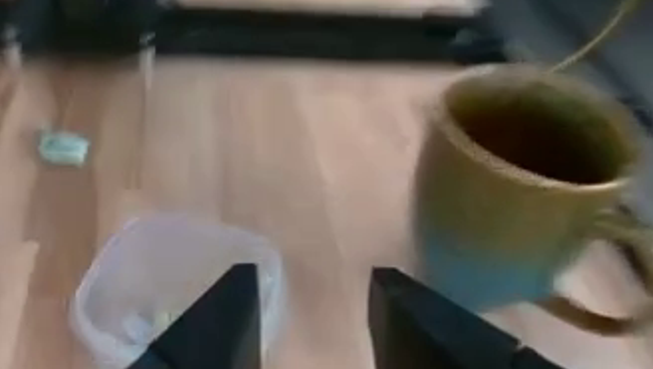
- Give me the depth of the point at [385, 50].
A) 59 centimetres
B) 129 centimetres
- A)
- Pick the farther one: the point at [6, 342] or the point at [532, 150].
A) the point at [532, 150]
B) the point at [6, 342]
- A)
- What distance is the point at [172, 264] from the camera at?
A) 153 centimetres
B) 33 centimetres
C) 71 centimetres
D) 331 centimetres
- B)
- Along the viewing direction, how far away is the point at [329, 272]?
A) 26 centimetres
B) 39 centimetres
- B)
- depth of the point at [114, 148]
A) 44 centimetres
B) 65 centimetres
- A)
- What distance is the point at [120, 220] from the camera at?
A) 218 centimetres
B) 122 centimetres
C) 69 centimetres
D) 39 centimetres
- D)
